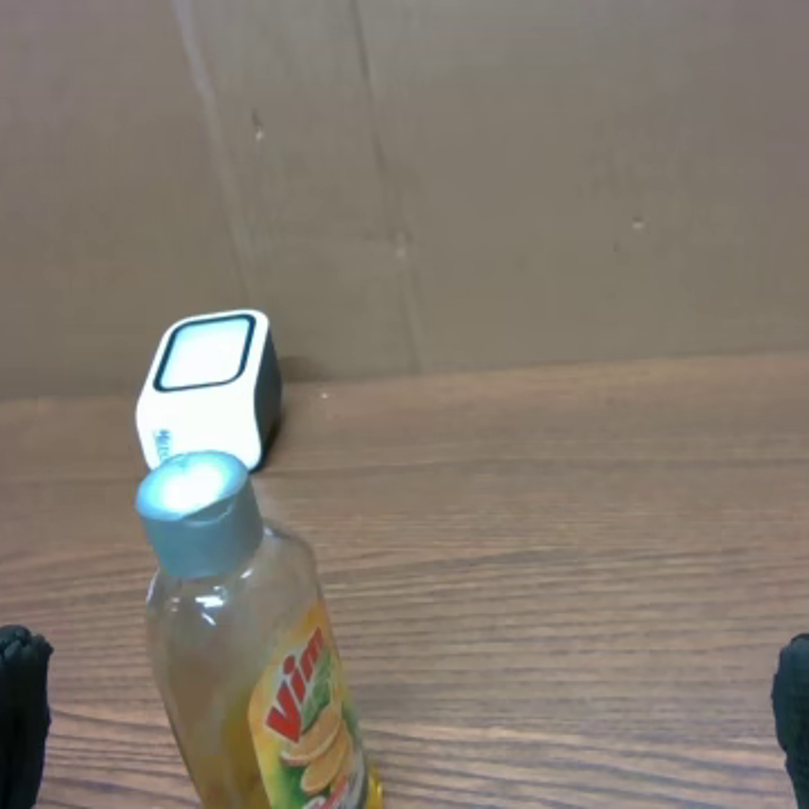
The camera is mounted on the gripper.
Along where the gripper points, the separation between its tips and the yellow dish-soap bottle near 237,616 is 94 mm.
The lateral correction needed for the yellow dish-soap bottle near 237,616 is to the left.
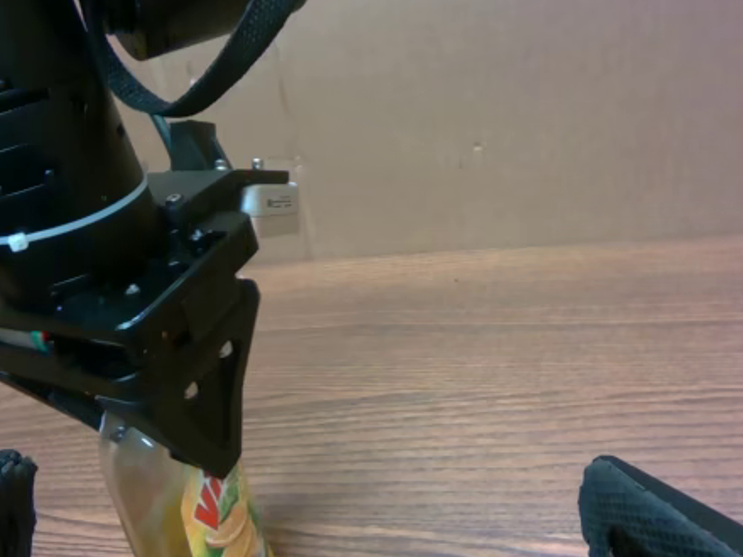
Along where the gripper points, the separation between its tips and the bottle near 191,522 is 83 mm.
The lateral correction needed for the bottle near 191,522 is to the left.
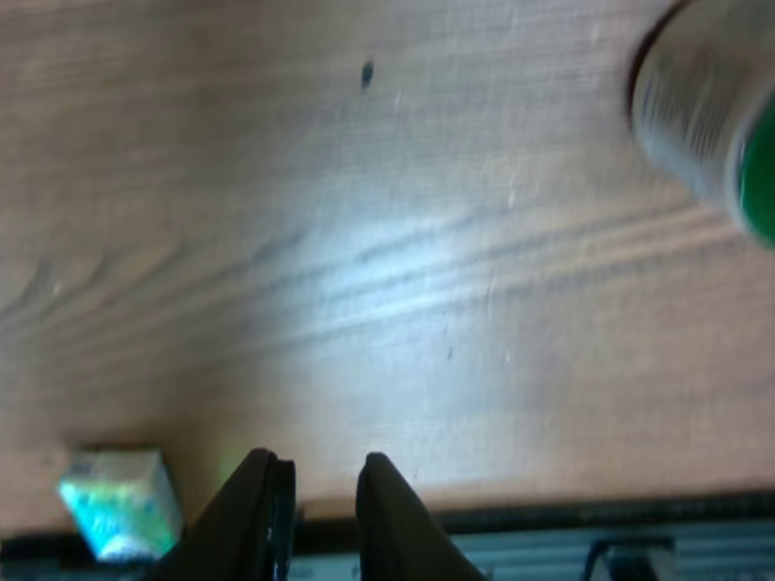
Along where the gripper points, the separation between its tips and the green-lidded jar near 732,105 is 73 mm.
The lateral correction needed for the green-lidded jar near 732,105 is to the right.
